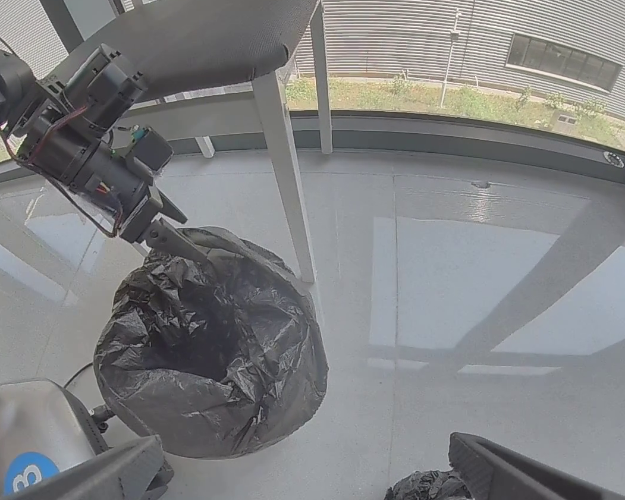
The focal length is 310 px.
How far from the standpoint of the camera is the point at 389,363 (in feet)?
1.657

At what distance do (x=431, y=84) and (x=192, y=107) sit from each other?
0.660 m

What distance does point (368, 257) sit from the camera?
24.93 inches

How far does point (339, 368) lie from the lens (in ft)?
1.671

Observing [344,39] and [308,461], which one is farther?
[344,39]

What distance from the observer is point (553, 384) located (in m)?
0.439

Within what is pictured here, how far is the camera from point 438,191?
0.720 m

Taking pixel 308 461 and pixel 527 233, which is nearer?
pixel 308 461

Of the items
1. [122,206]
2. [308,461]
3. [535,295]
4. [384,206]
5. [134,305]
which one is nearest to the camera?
[122,206]

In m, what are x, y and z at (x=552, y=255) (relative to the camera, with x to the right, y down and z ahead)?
(0.540, -0.001, 0.591)

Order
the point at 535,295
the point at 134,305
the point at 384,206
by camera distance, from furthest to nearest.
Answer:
the point at 384,206 → the point at 535,295 → the point at 134,305

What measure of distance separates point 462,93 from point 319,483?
921 mm

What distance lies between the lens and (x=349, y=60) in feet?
2.333

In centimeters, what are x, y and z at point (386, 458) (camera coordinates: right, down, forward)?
(12.2, 32.6, 41.4)

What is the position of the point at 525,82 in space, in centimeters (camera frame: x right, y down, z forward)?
(54.3, -43.8, 65.1)

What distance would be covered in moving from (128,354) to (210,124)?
269 mm

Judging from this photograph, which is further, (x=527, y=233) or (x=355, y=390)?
(x=527, y=233)

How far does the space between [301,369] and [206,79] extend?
0.932 feet

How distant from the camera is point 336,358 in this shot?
52.1cm

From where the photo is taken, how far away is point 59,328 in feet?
1.919

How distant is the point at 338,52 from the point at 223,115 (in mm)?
539

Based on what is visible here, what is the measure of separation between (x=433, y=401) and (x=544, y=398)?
0.701ft

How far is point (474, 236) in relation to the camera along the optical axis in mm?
638
